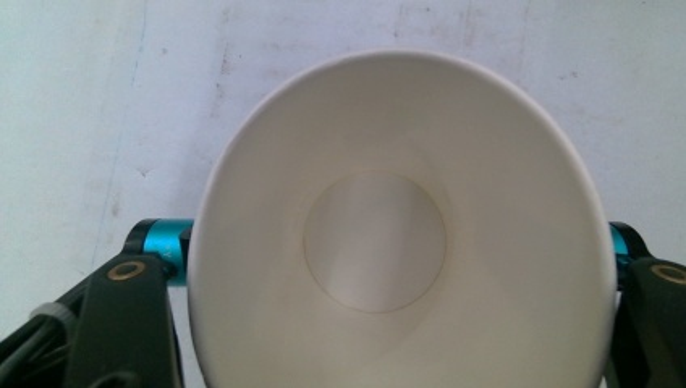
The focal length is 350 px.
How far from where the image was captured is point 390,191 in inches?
4.59

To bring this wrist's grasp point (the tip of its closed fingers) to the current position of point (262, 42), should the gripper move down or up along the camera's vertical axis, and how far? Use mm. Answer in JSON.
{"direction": "up", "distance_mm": 71}

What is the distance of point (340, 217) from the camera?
0.118 metres

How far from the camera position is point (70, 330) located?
0.062 metres

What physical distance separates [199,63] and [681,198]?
197 mm

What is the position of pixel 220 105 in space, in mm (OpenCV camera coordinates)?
(-51, -37, 146)

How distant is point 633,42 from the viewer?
137mm

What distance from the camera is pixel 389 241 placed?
0.116m

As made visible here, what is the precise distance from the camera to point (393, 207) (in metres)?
0.116

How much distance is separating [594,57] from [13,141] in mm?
244

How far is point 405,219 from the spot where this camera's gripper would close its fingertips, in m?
0.011

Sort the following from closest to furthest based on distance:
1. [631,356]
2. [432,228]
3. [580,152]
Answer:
[631,356] < [432,228] < [580,152]

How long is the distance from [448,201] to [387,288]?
0.115 feet

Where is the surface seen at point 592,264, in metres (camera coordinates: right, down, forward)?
(0.050, 0.014, 0.070)

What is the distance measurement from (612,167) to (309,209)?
117 millimetres

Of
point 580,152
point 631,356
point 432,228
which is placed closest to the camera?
point 631,356

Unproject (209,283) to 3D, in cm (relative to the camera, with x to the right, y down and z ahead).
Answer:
(-2.8, 1.9, 7.3)

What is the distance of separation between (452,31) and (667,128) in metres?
0.090

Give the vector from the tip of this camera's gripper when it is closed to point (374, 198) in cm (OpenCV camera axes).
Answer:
(0.1, -0.6, 0.3)

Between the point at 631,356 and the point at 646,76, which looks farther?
the point at 646,76

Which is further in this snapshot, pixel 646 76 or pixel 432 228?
pixel 646 76

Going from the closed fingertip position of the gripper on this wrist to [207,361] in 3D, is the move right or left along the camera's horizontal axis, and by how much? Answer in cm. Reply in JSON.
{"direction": "left", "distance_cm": 3.6}

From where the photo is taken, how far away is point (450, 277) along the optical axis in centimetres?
10.6

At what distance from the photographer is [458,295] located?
100mm

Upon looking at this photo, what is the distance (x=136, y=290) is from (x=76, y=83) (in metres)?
0.135

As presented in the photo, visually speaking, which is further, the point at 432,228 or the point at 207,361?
the point at 432,228

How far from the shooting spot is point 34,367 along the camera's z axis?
0.057m
